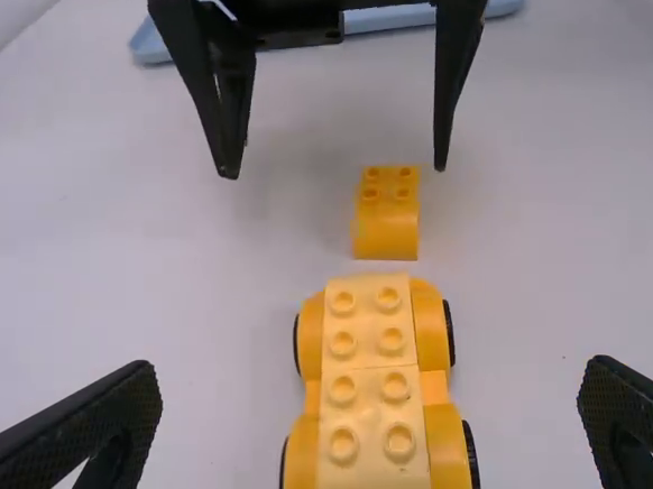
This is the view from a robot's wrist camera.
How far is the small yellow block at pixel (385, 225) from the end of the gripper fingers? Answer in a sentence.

Measured at the fingertips, my distance to the small yellow block at pixel (385, 225) is 12.3 cm.

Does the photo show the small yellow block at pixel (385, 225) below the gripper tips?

No.

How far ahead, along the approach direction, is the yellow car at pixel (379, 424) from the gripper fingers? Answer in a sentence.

Projected onto the approach axis, the distance from the fingertips to the yellow car at pixel (379, 424) comes to 2.0 cm.

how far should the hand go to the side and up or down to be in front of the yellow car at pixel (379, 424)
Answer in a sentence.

Aiming the tool tip at the yellow car at pixel (379, 424) without moving forward requires 0.3 cm right and 3.7 cm down.

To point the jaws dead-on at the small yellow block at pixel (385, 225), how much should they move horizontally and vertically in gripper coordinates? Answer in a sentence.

In the tool frame, pointing the fingers straight at the small yellow block at pixel (385, 225) calls for a shift of 0.8 cm right and 2.2 cm down.

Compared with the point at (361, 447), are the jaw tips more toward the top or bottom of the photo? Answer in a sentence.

The jaw tips are nearer the top of the photo than the point at (361, 447).

